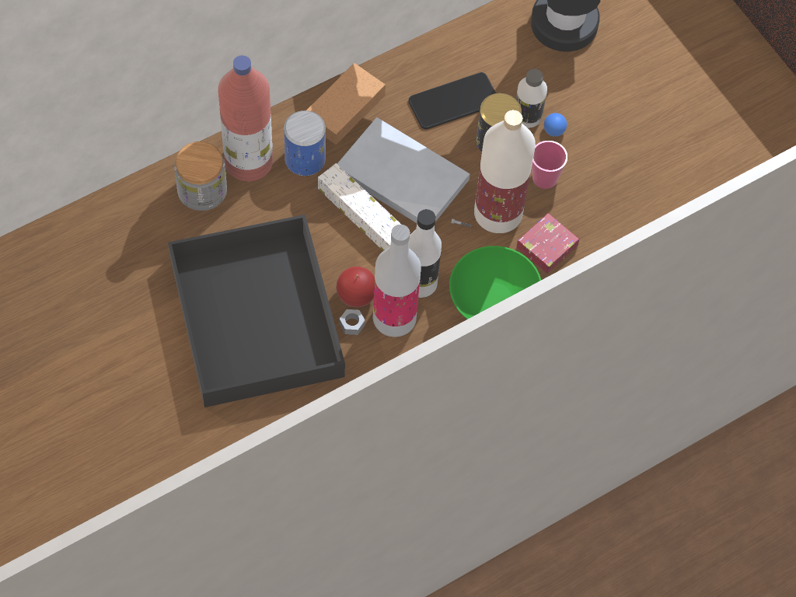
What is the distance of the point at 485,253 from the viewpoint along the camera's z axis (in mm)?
3335

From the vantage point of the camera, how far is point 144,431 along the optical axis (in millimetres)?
3197

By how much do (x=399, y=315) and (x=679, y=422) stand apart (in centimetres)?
92.6

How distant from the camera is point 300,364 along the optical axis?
3.262 meters

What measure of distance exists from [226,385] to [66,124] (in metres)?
0.804

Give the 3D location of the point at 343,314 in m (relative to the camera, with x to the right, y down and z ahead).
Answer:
(-0.094, 0.028, 3.289)

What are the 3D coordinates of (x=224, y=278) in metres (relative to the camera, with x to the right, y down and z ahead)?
(-0.305, -0.035, 3.333)

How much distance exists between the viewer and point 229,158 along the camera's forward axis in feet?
11.098

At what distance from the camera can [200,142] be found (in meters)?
3.342

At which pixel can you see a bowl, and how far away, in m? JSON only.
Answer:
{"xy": [489, 278], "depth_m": 3.349}

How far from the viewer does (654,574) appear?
397.4cm

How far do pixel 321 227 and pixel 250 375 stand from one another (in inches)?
12.45

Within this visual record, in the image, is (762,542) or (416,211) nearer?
(416,211)

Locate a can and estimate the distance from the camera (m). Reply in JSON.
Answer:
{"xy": [305, 142], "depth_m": 3.342}

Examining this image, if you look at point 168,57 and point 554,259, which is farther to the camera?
point 168,57

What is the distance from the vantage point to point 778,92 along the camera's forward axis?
355.8cm

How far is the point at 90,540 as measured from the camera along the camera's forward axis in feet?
8.893

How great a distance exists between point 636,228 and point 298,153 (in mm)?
621
